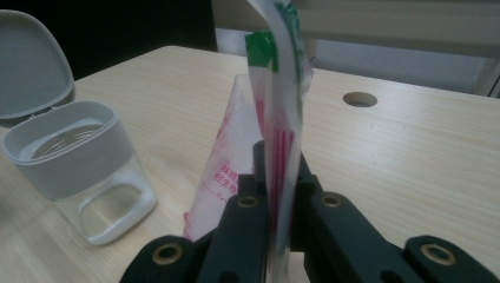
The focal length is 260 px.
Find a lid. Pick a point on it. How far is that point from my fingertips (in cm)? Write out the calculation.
Where the fingertips would meet: pixel (269, 156), depth ~ 11.2 cm
Lid: pixel (37, 81), depth ~ 21.2 cm
Ahead = object depth - fingertip depth = 21.2 - 11.2 = 10.0 cm
Right of the fingertips ~ -18.6 cm
Down from the fingertips ~ -5.6 cm
Total distance = sqrt(ahead**2 + right**2 + down**2) = sqrt(10.0**2 + (-18.6)**2 + (-5.6)**2) = 21.8 cm
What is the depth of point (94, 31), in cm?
94.3
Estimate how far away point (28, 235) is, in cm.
24.5
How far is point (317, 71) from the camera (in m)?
0.481
